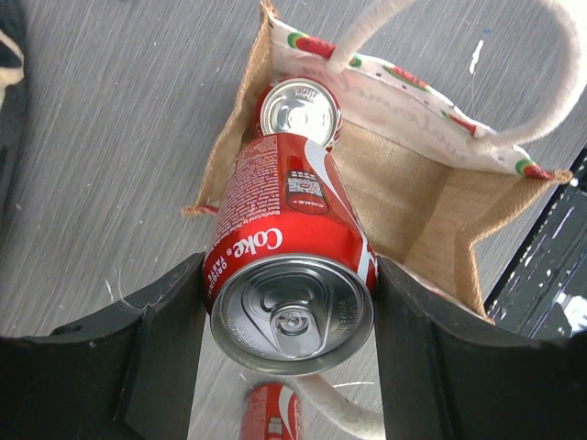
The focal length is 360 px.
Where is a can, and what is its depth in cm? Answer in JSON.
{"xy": [290, 263], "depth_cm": 10.9}
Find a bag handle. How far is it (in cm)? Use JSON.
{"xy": [571, 82], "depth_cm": 14.4}
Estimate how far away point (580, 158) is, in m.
0.38
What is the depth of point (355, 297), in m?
0.12
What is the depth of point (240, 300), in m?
0.12
